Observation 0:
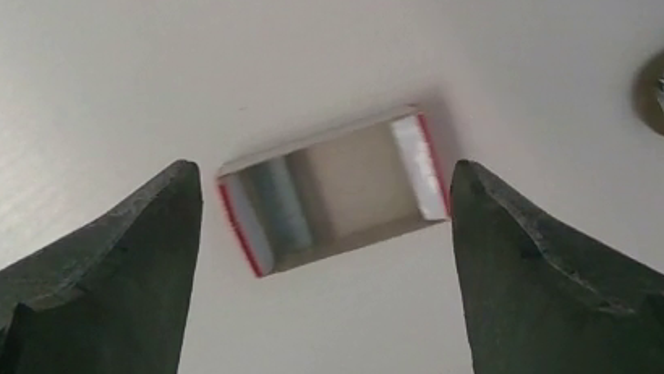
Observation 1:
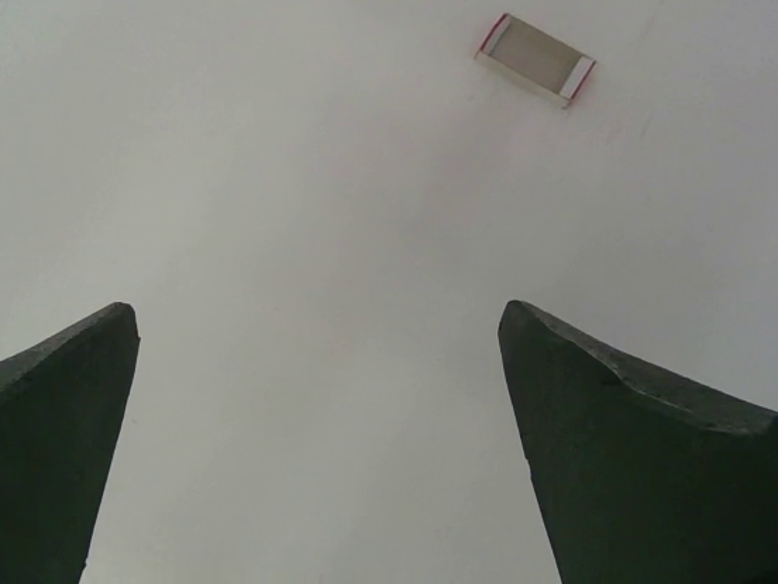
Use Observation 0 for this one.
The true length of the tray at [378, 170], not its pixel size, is 6.8 cm.
